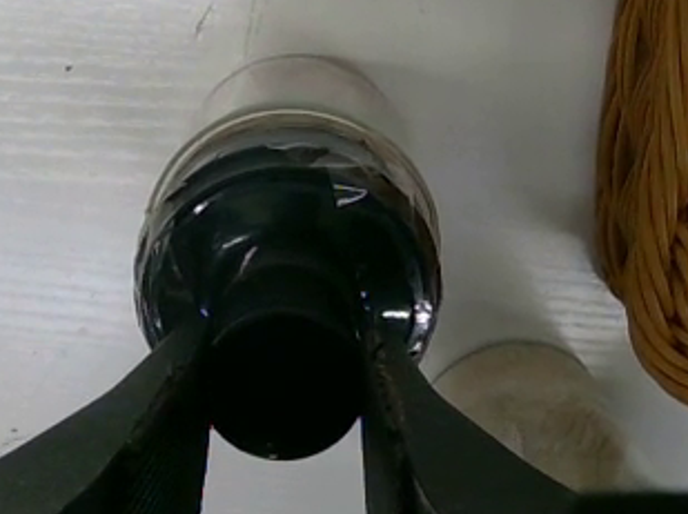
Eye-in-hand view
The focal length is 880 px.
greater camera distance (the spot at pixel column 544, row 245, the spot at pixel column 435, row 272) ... The spot at pixel column 544, row 245
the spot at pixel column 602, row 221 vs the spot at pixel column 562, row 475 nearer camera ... The spot at pixel column 562, row 475
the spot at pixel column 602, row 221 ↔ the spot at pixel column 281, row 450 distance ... 15.7 centimeters
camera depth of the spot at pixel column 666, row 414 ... 29.9 centimeters
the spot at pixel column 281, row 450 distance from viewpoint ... 13.8 centimeters
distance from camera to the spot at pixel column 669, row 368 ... 22.2 centimeters
